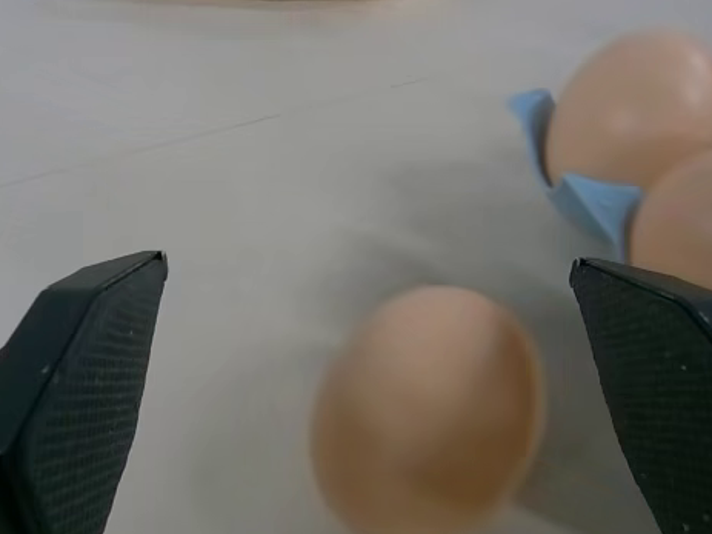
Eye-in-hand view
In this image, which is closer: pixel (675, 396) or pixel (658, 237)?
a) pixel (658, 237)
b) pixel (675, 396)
b)
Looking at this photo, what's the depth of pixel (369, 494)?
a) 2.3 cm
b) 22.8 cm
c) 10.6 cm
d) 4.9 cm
c)
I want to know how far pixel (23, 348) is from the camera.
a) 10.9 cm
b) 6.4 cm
b)
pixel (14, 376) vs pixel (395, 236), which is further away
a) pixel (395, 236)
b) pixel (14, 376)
a)
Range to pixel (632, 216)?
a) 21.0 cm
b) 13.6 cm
b)
